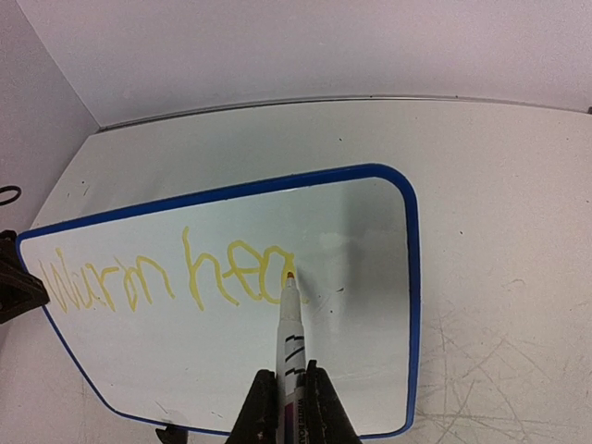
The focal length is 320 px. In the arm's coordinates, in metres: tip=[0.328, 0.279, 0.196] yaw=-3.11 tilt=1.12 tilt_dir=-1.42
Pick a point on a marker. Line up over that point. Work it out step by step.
Marker: pixel (290, 358)
Going straight down, the gripper lands at: (338, 404)
Gap right in the image ≈ -0.001 m
Gap up in the image ≈ 0.006 m
Image right, in the arm's axes = (cos(yaw), sin(yaw)) = (cos(-3.11), sin(-3.11)) = (-1.000, -0.032)
Image up, in the arm's axes = (-sin(yaw), cos(yaw)) = (0.032, -1.000)
Move = gap right × image right + gap up × image up = -0.001 × (-1.000, -0.032) + 0.006 × (0.032, -1.000) = (0.001, -0.006) m
New position = tip + move = (0.328, 0.279) + (0.001, -0.006) = (0.329, 0.273) m
Distance to move = √(0.001² + (-0.006)²) = 0.006 m
Lined up before the move (within 0.02 m)? 0.006 < 0.02, so yes
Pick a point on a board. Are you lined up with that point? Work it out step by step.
Board: pixel (163, 287)
Going straight down, the gripper lands at: (338, 404)
Gap right in the image ≈ -0.094 m
Gap up in the image ≈ 0.064 m
Image right, in the arm's axes = (cos(yaw), sin(yaw)) = (cos(-3.11), sin(-3.11)) = (-1.000, -0.032)
Image up, in the arm's axes = (-sin(yaw), cos(yaw)) = (0.032, -1.000)
Move = gap right × image right + gap up × image up = -0.094 × (-1.000, -0.032) + 0.064 × (0.032, -1.000) = (0.096, -0.061) m
New position = tip + move = (0.328, 0.279) + (0.096, -0.061) = (0.424, 0.218) m
Distance to move = √(0.096² + (-0.061)²) = 0.114 m
Lined up (within 0.02 m)? 0.114 ≥ 0.02, so no
